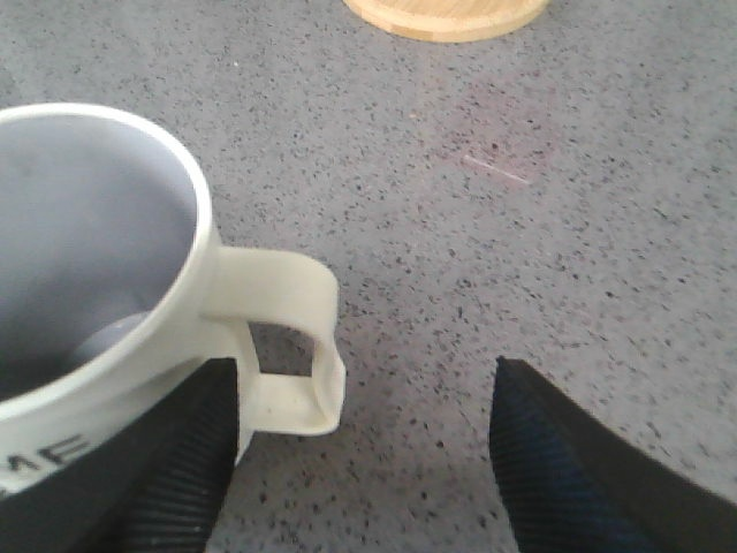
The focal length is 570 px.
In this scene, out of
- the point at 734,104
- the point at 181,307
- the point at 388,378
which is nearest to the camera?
the point at 181,307

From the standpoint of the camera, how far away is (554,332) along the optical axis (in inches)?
8.39

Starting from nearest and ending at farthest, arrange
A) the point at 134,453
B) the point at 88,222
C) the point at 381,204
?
the point at 134,453 < the point at 88,222 < the point at 381,204

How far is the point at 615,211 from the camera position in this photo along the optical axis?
0.808 ft

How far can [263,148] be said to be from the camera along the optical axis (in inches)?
10.62

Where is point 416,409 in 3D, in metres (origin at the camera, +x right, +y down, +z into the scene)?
(0.018, 0.051, 0.196)

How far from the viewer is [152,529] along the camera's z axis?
73 millimetres

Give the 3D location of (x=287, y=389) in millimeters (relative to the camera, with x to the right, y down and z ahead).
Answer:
(-25, 41, 185)

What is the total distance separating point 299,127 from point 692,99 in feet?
0.649

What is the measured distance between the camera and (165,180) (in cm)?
14.5

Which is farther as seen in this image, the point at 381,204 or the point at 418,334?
the point at 381,204

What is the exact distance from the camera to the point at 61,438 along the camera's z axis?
4.29 inches

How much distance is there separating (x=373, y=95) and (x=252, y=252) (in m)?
0.185

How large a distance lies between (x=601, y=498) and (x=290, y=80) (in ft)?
0.882

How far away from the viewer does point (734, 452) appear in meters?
0.187

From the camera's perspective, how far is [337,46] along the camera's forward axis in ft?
1.031

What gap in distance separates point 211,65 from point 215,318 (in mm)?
221

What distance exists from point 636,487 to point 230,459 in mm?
71

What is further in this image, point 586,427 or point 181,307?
point 181,307

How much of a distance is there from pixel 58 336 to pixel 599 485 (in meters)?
0.193

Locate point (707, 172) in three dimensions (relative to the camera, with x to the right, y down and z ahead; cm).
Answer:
(15.6, -4.1, 26.0)

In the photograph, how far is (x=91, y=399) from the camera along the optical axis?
105mm

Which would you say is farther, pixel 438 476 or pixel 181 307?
pixel 438 476
